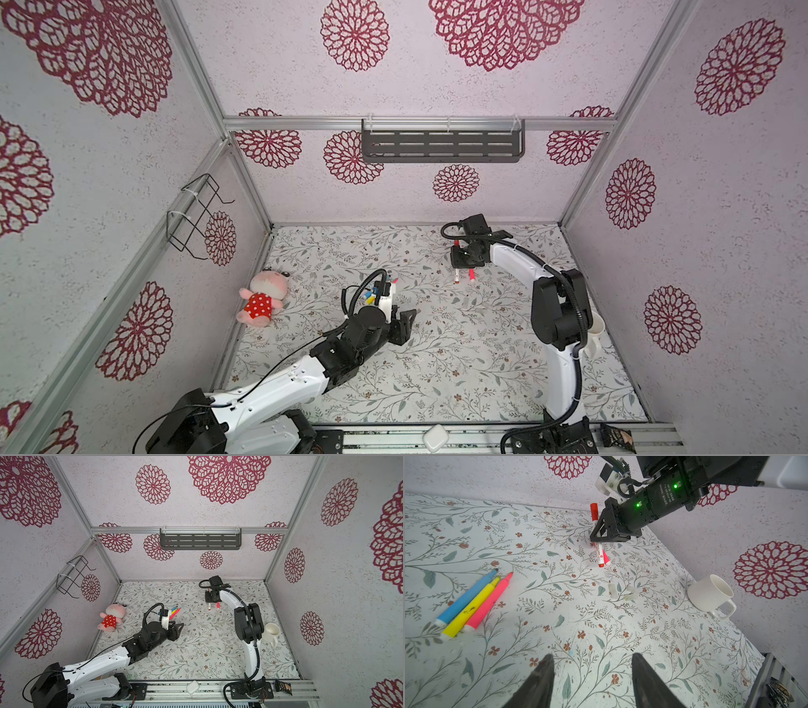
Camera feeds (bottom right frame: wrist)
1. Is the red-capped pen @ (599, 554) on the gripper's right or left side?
Looks like right.
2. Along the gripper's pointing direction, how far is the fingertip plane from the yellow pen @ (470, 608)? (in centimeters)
About 12.6 centimeters.
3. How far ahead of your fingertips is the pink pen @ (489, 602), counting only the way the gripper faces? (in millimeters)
Looks like 145 millimeters.
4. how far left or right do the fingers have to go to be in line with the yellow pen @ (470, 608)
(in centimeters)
Maybe 19.9 centimeters left.
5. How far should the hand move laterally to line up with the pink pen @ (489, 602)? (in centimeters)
Something like 18.1 centimeters left.
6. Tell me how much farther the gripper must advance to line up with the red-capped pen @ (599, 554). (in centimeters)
Estimated 29.6 centimeters.
